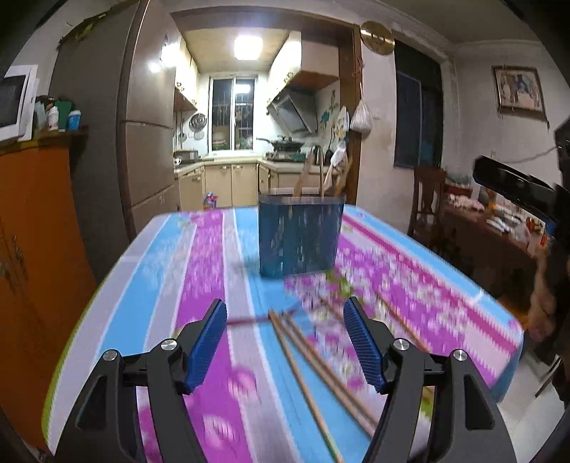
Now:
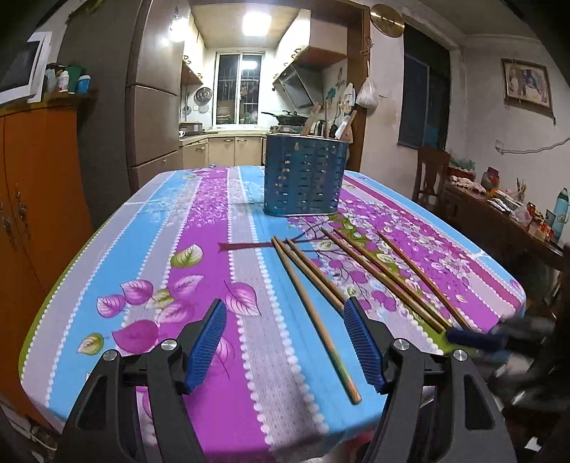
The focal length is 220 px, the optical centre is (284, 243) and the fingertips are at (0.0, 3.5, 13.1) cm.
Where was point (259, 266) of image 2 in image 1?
[257, 346]
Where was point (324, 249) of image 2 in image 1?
[320, 320]
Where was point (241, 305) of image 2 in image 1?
[242, 389]
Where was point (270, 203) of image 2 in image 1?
[266, 262]
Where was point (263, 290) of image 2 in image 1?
[261, 374]
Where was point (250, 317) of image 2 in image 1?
[251, 403]
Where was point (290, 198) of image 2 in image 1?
[287, 259]
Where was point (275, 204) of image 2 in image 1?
[271, 265]
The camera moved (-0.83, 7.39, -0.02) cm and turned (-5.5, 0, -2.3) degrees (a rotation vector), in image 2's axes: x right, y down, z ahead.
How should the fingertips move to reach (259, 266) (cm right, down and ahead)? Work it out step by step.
Match in image 1: (257, 346)
Lens distortion: too large to triangulate
Depth by eye ≈ 25.8 cm
Right of the camera = (x - centre x) * depth / focal length = (259 - 284) * 25.8 / 220 = -2.9 cm
Down from the camera = (y - centre y) * depth / focal length = (266 - 243) * 25.8 / 220 = 2.7 cm
Offset = (right, down, depth) - fingertips = (-2.9, 2.7, 25.8) - (0.0, 3.5, 13.1) = (-2.9, -0.8, 12.7) cm
Between the fingers? no
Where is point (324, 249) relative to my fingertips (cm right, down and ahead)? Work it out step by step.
Match in image 1: (320, 320)
Lens distortion: too large to triangulate
Depth by eye ≈ 30.0 cm
Right of the camera = (x - centre x) * depth / focal length = (324 - 284) * 30.0 / 220 = 5.5 cm
Down from the camera = (y - centre y) * depth / focal length = (249 - 243) * 30.0 / 220 = 0.8 cm
Offset = (right, down, depth) - fingertips = (5.5, 0.8, 30.0) - (0.0, 3.5, 13.1) = (5.5, -2.7, 16.9) cm
Between the fingers? no
